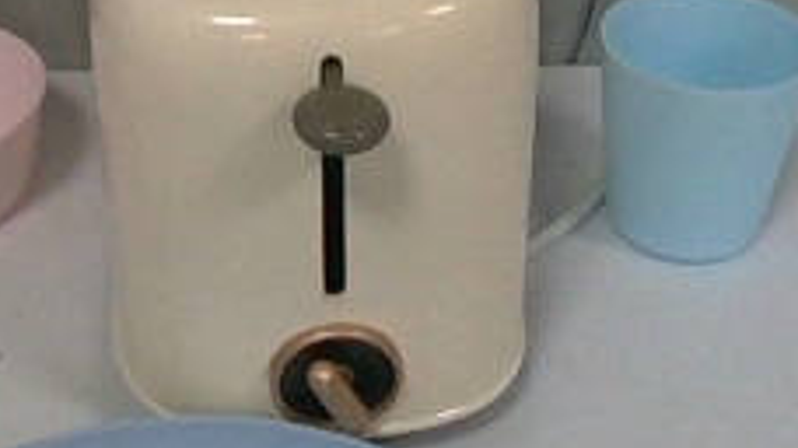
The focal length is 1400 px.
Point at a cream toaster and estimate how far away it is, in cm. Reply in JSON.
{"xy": [313, 82], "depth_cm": 36.3}
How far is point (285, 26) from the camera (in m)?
0.363
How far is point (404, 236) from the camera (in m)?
0.388
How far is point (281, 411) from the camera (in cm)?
41.4
